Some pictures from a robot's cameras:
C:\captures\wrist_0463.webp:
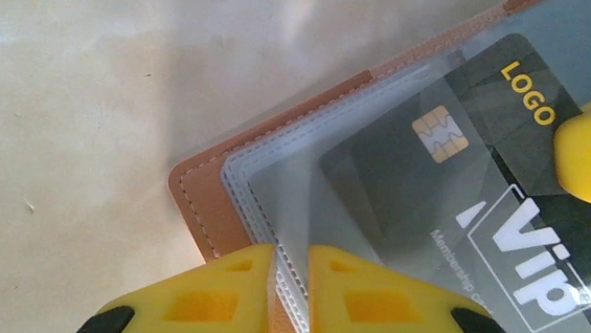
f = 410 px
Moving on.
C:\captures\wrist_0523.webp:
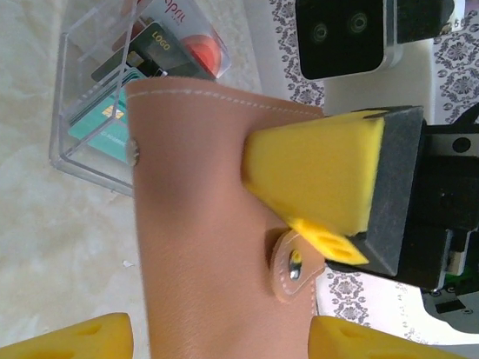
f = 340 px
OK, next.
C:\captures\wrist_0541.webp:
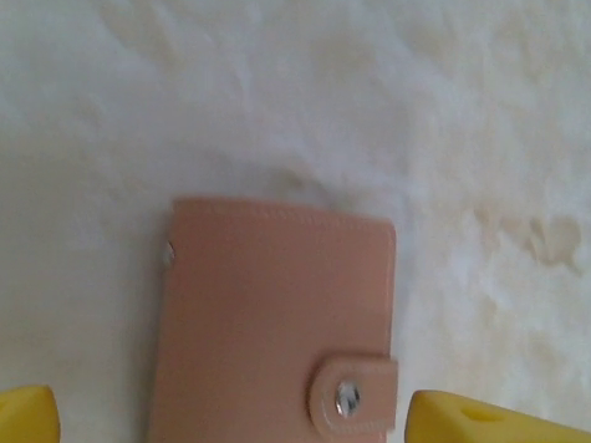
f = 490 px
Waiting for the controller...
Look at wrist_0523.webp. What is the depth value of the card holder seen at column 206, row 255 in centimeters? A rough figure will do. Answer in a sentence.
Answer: Its depth is about 9cm.
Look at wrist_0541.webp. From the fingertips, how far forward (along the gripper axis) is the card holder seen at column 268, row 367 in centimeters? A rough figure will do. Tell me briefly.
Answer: Close to 3cm.
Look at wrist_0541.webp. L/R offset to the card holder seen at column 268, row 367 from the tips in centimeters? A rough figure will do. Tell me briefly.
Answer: 1cm to the right, more or less.
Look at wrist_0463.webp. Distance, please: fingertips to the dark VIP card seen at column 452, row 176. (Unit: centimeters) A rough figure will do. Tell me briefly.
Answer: My estimate: 4cm.
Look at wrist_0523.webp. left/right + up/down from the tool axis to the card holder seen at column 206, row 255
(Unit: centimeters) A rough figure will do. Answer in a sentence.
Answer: Move 0cm to the left and 2cm up.
